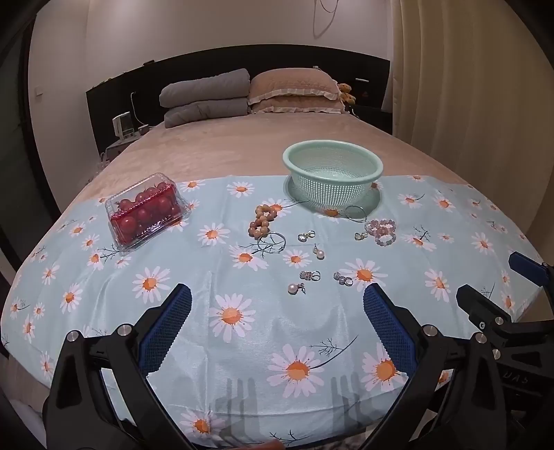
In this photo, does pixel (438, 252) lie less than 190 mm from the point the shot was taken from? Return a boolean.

false

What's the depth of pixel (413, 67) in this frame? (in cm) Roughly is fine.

103

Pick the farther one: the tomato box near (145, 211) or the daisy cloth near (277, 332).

tomato box

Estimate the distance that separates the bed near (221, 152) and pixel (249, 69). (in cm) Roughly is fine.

131

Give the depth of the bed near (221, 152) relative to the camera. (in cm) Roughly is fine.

66

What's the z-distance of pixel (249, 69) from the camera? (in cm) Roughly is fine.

142

